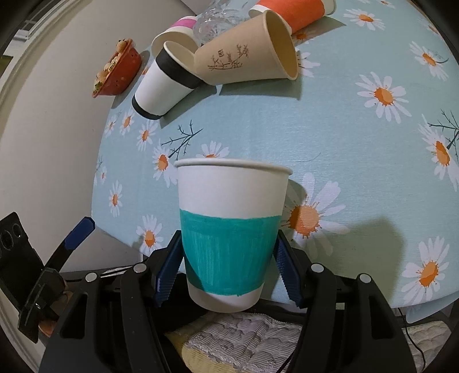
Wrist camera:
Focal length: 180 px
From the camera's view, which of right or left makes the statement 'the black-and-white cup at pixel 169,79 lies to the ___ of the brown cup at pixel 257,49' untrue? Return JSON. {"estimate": "right"}
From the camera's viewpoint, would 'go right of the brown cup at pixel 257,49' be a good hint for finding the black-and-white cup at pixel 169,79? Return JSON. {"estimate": "no"}
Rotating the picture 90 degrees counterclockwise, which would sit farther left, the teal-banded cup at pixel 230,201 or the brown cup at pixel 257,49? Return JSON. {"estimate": "the brown cup"}
